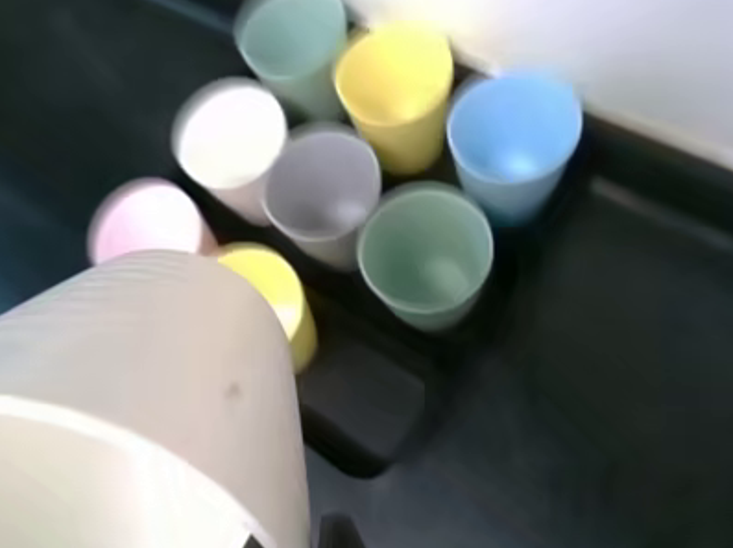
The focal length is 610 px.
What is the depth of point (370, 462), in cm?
39.3
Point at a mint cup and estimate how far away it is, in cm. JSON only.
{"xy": [427, 246], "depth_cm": 35.8}
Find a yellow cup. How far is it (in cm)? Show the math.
Pixel: (394, 71)
Edge pixels: (336, 89), (446, 103)
Span in the image = sqrt((446 - 336)^2 + (103 - 89)^2) = 111 px
Physical span ≈ 6.8 cm
Depth = focal length * physical span / span in the image = 610 * 6.8 / 111 = 37.4 cm
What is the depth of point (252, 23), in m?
0.401
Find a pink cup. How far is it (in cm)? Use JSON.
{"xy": [148, 218], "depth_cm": 40.0}
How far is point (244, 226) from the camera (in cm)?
43.3
